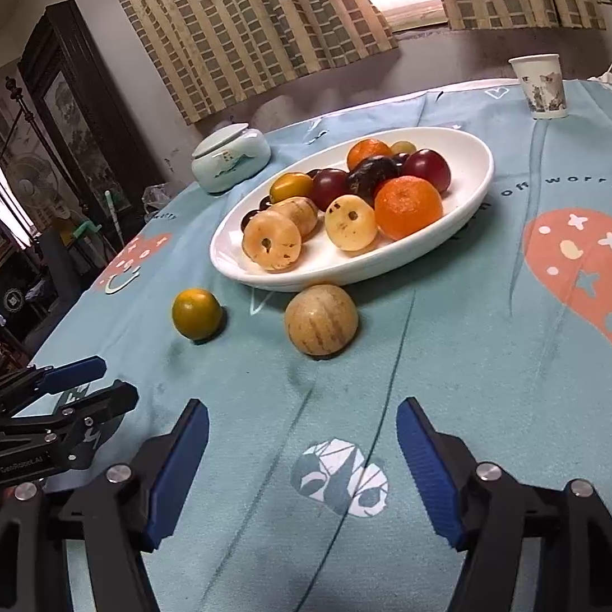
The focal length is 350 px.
### camera-relative depth of the paper cup versus the tan striped melon: closer or farther? Format: JSON
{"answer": "farther"}

### Which side of the image would the paper cup move toward on its way to the tan striped melon, the left or the right? Format: JSON
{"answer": "left"}

### Is the tan striped melon too wide for fingers limited to a 0.063 metres opening? Format: JSON
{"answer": false}

